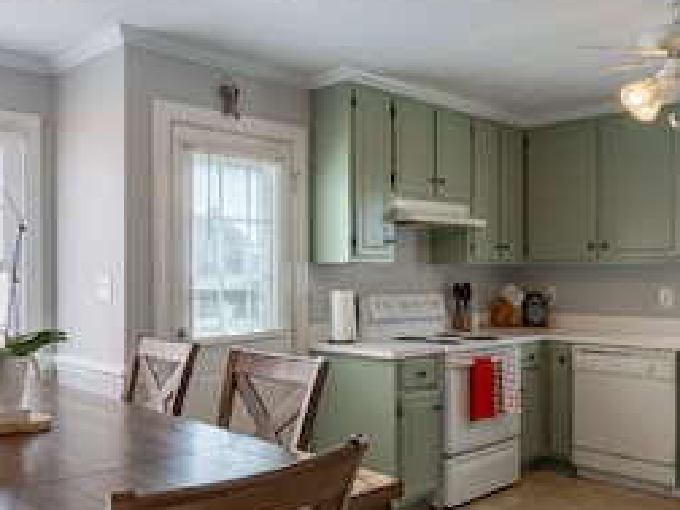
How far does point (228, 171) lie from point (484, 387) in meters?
1.79

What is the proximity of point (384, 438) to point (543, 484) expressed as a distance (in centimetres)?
126

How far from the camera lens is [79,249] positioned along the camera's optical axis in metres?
3.65

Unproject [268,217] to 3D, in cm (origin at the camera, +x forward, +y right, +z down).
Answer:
(406, -41, -20)

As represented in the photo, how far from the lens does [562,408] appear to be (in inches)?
181

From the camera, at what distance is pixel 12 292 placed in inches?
135

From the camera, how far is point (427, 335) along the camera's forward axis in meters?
4.77

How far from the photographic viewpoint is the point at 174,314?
3545mm

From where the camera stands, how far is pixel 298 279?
413cm

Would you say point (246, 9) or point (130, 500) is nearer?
point (130, 500)

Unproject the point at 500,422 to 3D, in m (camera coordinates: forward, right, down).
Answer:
(4.20, 0.89, 0.95)

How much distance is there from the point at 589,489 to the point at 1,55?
397cm

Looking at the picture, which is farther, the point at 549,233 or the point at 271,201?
the point at 549,233

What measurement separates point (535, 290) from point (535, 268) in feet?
0.52

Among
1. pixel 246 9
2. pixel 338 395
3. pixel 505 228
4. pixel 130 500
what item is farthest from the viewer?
pixel 505 228

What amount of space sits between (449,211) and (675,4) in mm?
1836

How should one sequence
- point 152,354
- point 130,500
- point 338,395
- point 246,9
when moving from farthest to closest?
point 338,395 > point 246,9 > point 152,354 > point 130,500

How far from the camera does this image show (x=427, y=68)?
4170 millimetres

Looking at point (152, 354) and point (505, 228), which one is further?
point (505, 228)

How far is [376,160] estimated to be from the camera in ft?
13.8

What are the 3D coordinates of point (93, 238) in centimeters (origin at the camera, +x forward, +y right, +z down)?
(357, -123, -8)

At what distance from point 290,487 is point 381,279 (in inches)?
141

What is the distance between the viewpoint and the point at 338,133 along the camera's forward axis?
4110 mm
